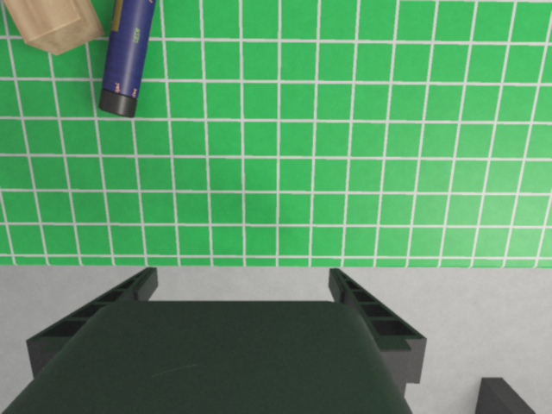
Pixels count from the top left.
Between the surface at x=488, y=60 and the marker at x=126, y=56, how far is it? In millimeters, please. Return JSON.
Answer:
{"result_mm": 203}
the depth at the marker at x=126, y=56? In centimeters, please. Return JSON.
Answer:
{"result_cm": 15.8}
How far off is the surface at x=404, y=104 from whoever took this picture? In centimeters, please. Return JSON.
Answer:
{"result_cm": 18.2}
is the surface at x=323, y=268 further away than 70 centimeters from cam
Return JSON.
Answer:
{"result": true}
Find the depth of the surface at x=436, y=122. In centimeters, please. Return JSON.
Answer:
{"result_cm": 18.4}
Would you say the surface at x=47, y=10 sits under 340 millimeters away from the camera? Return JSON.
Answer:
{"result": true}
